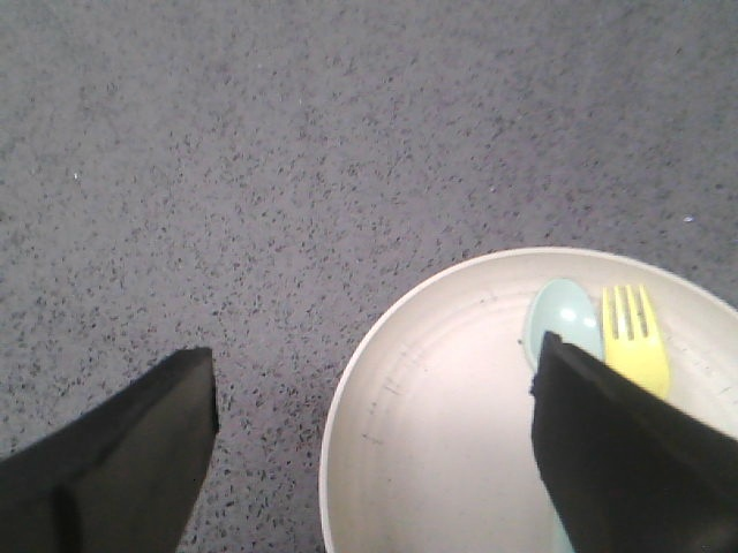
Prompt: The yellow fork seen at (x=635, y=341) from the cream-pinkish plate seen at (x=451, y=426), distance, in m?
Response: The distance is about 0.091 meters.

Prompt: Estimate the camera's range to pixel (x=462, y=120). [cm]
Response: Its depth is about 35.3 centimeters.

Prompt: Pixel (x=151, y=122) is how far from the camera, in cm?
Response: 37.3 centimeters or so.

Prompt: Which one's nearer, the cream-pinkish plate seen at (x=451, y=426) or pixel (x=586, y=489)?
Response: Looks like pixel (x=586, y=489).

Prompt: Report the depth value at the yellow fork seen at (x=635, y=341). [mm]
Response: Approximately 256 millimeters.

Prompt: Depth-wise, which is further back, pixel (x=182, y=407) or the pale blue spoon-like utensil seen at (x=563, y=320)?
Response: The pale blue spoon-like utensil seen at (x=563, y=320) is further.

